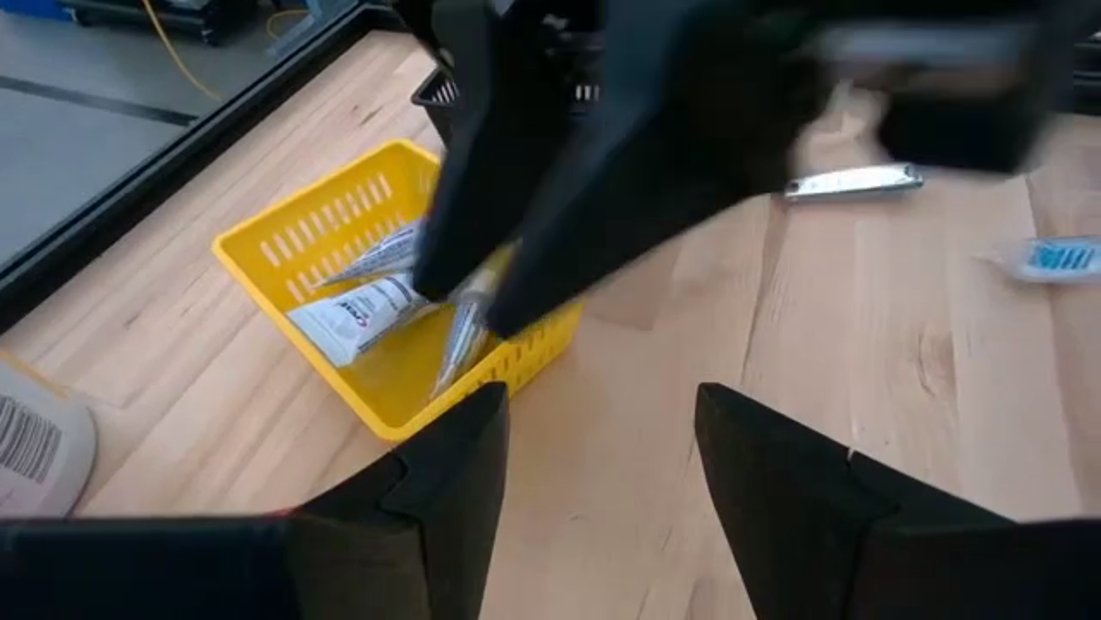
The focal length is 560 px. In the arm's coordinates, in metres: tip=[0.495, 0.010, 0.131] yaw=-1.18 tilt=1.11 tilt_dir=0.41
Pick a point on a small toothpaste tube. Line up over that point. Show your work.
Small toothpaste tube: pixel (1053, 259)
Spot straight below the gripper: (596, 611)
Offset right in the image ≈ 0.230 m
Offset up in the image ≈ 0.147 m
Image right, in the arm's axes = (cos(yaw), sin(yaw)) = (cos(-1.18), sin(-1.18)) = (0.381, -0.925)
Image up, in the arm's axes = (-sin(yaw), cos(yaw)) = (0.925, 0.381)
Move = offset right × image right + offset up × image up = 0.230 × (0.381, -0.925) + 0.147 × (0.925, 0.381) = (0.224, -0.157) m
Goal = tip + move = (0.495, 0.010) + (0.224, -0.157) = (0.719, -0.147) m
Distance to move = √(0.224² + (-0.157)²) = 0.274 m
Lined up before moving (within 0.02 m)? 0.274 ≥ 0.02, so no
